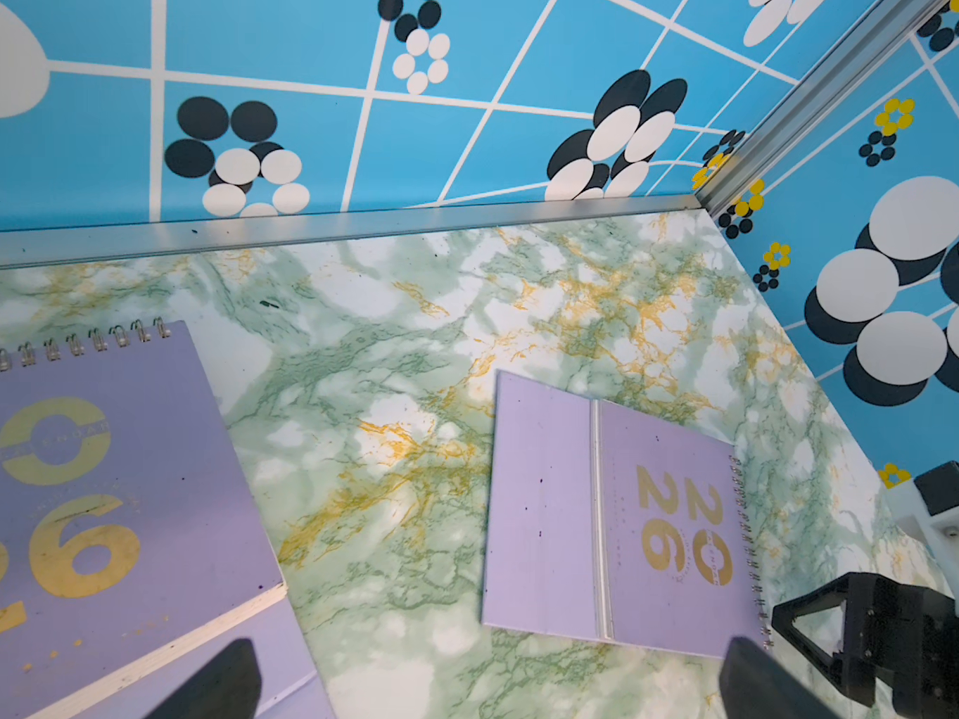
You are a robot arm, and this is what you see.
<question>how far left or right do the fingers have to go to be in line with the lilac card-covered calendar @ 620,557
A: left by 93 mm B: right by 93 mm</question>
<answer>B</answer>
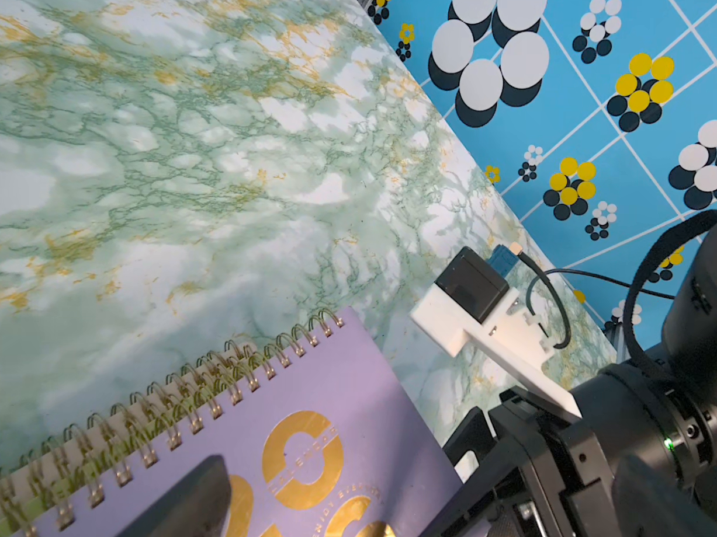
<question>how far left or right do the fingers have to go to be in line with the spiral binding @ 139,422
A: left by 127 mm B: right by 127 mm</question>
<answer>A</answer>
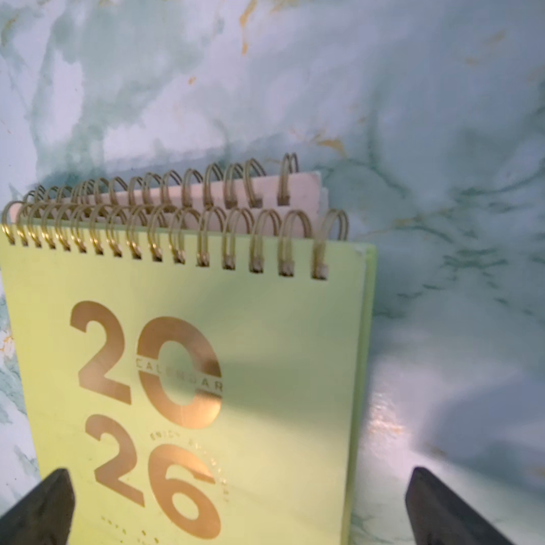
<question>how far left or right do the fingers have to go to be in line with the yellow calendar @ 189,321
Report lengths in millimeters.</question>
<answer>Left by 14 mm</answer>
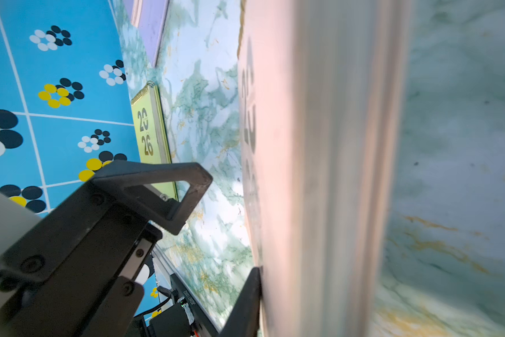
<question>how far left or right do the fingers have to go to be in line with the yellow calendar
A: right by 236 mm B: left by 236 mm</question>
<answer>B</answer>
